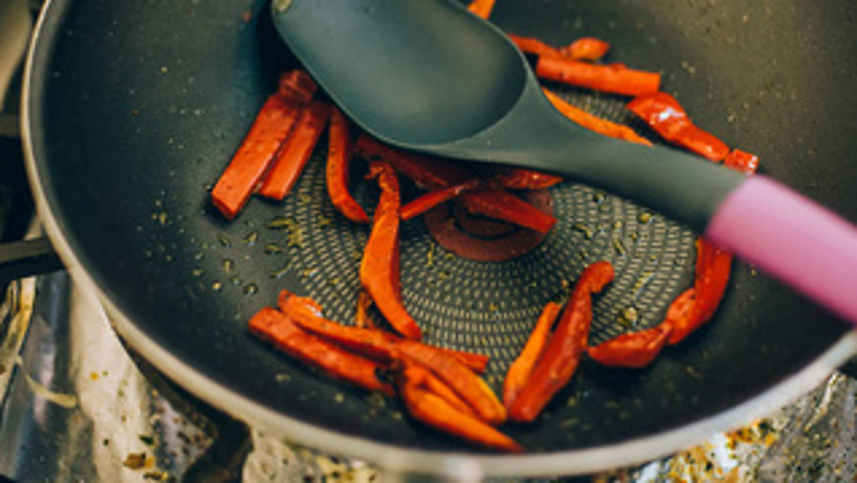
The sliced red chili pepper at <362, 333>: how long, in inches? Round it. approximately 3in
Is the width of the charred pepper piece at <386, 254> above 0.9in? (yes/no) no
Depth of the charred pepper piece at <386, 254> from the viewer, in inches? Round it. approximately 22in
